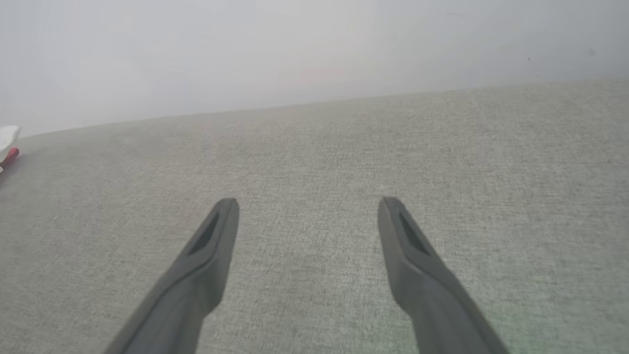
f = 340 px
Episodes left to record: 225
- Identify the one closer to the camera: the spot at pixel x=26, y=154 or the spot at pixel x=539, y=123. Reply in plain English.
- Depth-wise, of the spot at pixel x=26, y=154 and the spot at pixel x=539, y=123, the nearer is the spot at pixel x=539, y=123.
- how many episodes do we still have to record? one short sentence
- There are 225 episodes left to record.
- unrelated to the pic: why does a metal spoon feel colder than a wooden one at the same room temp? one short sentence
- Metal conducts heat away from your hand faster than wood does.
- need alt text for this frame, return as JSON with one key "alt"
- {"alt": "Two dark gripper fingers over a plain grey textured surface, with a pale wall behind"}
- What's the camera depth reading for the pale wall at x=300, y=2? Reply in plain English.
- In camera coordinates, the pale wall at x=300, y=2 has a depth of 42 cm.
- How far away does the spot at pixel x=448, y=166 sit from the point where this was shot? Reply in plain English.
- The range from the camera to the spot at pixel x=448, y=166 is 21 cm.
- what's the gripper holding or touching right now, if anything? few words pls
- Nothing, jaws are open and empty
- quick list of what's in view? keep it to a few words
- two gripper fingers, grey textured surface, pale wall, white and red item at left edge
